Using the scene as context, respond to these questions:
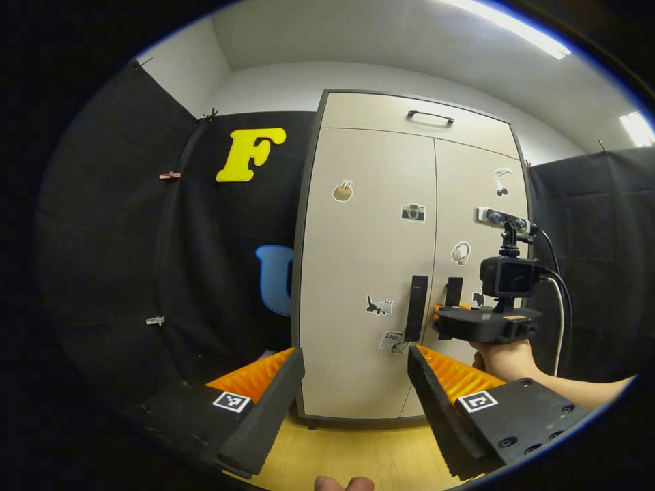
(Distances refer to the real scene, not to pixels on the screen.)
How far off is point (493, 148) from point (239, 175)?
859 millimetres

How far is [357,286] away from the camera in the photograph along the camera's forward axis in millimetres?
396

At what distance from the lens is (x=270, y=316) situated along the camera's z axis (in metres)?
0.797

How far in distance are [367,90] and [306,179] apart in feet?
1.081

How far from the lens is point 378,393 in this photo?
395mm

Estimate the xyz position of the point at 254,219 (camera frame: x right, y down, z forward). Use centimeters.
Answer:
(-27.6, -11.1, 80.0)

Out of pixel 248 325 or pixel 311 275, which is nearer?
pixel 311 275

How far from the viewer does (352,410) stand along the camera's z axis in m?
0.405

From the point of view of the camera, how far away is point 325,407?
0.411 m

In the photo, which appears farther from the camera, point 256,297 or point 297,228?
point 256,297

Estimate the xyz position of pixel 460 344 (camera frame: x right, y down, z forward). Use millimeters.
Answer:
(274, 240, 362)

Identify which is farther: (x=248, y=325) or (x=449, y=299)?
(x=248, y=325)

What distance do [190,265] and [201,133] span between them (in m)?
0.678

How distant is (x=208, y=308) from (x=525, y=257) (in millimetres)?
1053

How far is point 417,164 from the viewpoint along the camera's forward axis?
38.9cm

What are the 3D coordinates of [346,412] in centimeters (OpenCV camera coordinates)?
(2.4, 48.1, 40.7)

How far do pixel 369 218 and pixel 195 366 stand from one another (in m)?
1.061

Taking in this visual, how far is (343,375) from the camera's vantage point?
0.400 meters

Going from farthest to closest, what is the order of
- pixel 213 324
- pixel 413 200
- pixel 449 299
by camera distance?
pixel 213 324 → pixel 413 200 → pixel 449 299

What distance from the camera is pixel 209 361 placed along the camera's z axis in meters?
0.762

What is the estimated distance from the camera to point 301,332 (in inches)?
15.91

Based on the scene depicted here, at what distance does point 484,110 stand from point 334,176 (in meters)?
1.425

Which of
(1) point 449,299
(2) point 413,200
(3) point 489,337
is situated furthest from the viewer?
(2) point 413,200
